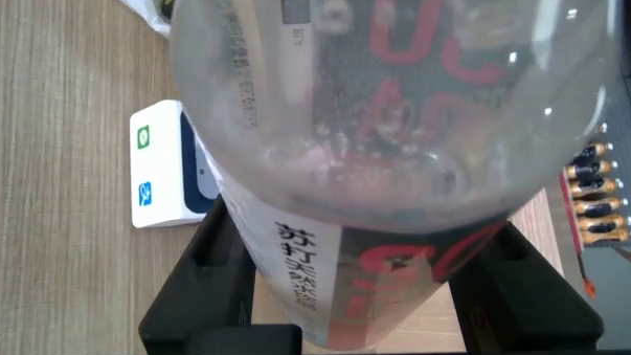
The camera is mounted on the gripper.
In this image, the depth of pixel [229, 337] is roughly 2.5 inches.
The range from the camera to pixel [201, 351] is 2.5 inches.
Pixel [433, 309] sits 17.0 inches from the camera.
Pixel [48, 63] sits 9.3 inches from the camera.
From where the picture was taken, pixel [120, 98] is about 10.7 inches away.
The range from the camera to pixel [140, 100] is 11.2 inches.
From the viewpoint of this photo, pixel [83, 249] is 9.2 inches away.
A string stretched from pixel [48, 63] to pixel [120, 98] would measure 2.0 inches.
